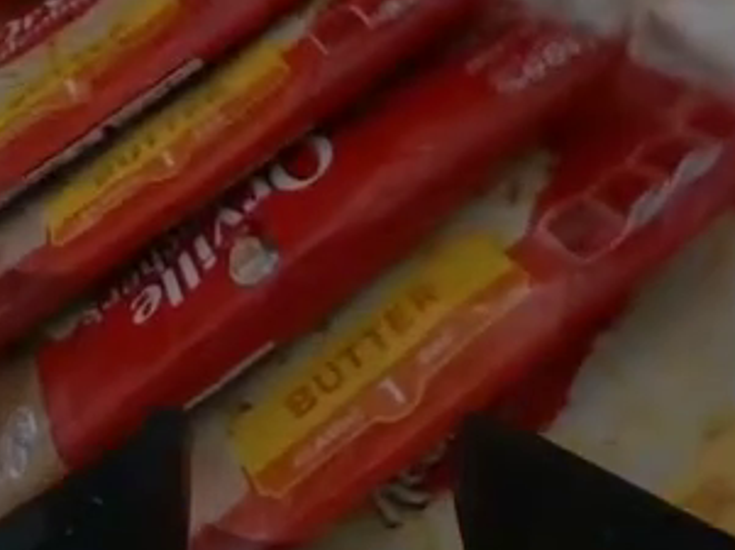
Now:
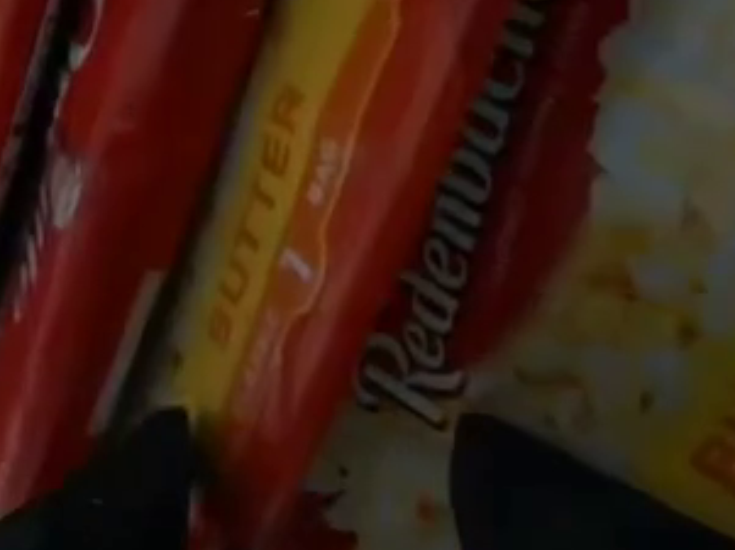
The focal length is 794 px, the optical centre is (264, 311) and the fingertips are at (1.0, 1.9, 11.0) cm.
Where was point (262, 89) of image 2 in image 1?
[403, 277]
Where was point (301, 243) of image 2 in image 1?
[401, 381]
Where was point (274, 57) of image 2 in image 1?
[420, 264]
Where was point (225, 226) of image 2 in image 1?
[332, 341]
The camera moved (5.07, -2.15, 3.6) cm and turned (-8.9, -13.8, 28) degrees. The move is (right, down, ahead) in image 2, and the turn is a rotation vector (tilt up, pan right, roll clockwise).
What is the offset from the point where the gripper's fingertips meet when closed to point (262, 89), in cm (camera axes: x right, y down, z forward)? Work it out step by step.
Same point in image 1: (403, 277)
Lens distortion: small
With the camera's turn undone = (403, 277) rotated by (8.9, 13.8, -28) degrees = (544, 32)
Parallax in x = 544 - 262 = 282 px
Pixels from centre = 544 - 264 = 280 px
Depth = (focal length * move right - pixels from centre * move ahead) / parallax = (794 * 5.07 - 280 * 3.6) / 282 = (4025.58 - 1008) / 282 = 3017.58 / 282 = 10.7 cm
Right of the camera = (x - centre x) * depth / focal length = (262 - 264) * 10.7 / 794 = 0.0 cm
Down from the camera = (y - centre y) * depth / focal length = (89 - 311) * 10.7 / 794 = -3.0 cm
From the fingertips = (right, down, depth) - fingertips = (0.0, -3.0, 10.7) - (1.0, 1.9, 11.0) = (-1.0, -4.9, -0.3) cm
Between the fingers? no
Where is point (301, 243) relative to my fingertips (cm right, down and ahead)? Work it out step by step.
Same point in image 1: (401, 381)
Lens distortion: small
With the camera's turn undone = (401, 381) rotated by (8.9, 13.8, -28) degrees = (592, 135)
Parallax in x = 592 - 301 = 291 px
Pixels from centre = 592 - 264 = 328 px
Depth = (focal length * move right - pixels from centre * move ahead) / parallax = (794 * 5.07 - 328 * 3.6) / 291 = (4025.58 - 1180.8) / 291 = 2844.78 / 291 = 9.8 cm
Right of the camera = (x - centre x) * depth / focal length = (301 - 264) * 9.8 / 794 = 0.5 cm
Down from the camera = (y - centre y) * depth / focal length = (243 - 311) * 9.8 / 794 = -0.8 cm
From the fingertips = (right, down, depth) - fingertips = (0.5, -0.8, 9.8) - (1.0, 1.9, 11.0) = (-0.5, -2.7, -1.2) cm
Between the fingers? no
